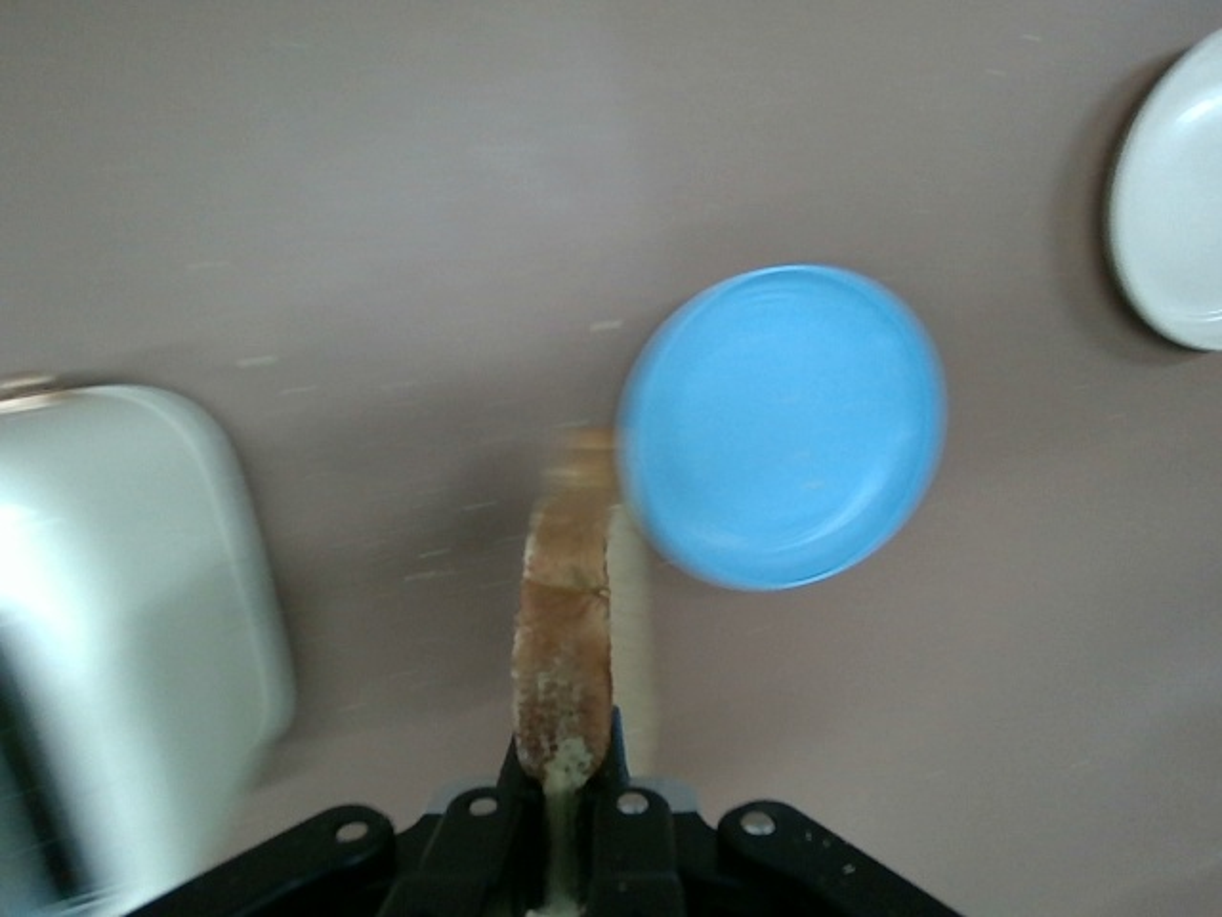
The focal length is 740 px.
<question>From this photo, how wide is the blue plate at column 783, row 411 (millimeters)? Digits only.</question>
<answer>205</answer>
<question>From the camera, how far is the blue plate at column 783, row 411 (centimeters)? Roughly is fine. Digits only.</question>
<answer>46</answer>
